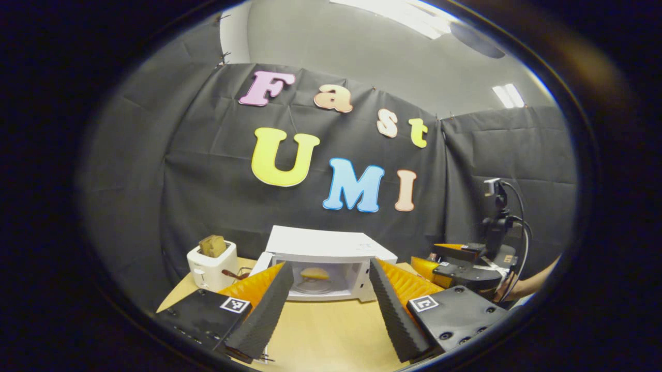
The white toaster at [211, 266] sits 13.6 inches from the camera.
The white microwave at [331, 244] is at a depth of 21.9 inches.
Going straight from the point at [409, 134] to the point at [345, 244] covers 41.9 inches.
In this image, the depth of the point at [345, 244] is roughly 22.6 inches.
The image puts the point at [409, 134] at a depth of 44.5 inches.
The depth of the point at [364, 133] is 39.2 inches.
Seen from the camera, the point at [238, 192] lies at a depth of 28.5 inches.
